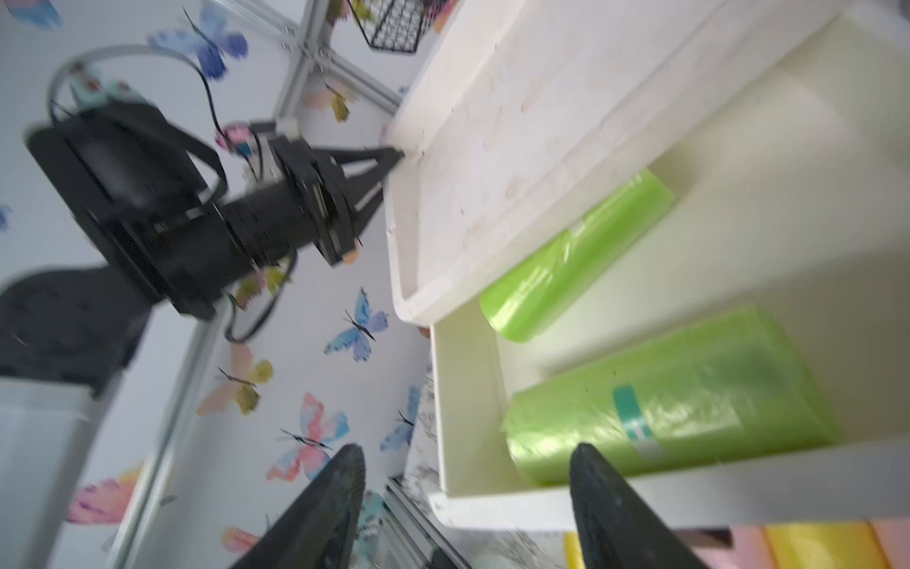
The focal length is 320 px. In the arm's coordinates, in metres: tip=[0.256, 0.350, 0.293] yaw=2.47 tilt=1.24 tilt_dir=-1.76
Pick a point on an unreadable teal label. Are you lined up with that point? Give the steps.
Unreadable teal label: at (633, 414)
Spot straight below the gripper: (658, 474)
Error right in the picture ≈ 0.016 m (measured parallel to the ground, though from here the point appears left of the landing spot)
Error up in the picture ≈ 0.019 m
Picture right, in the arm's axes = (cos(yaw), sin(yaw)) = (cos(2.47), sin(2.47)) = (-0.783, 0.622)
Picture up, in the arm's axes = (-sin(yaw), cos(yaw)) = (-0.622, -0.783)
Move = error right × picture right + error up × picture up = 0.016 × (-0.783, 0.622) + 0.019 × (-0.622, -0.783) = (-0.024, -0.005) m
Target = tip + move = (0.256, 0.350) + (-0.024, -0.005) = (0.232, 0.345) m
Length of the move = √((-0.024)² + (-0.005)²) = 0.025 m
Lined up (within 0.02 m)? 0.025 ≥ 0.02, so no
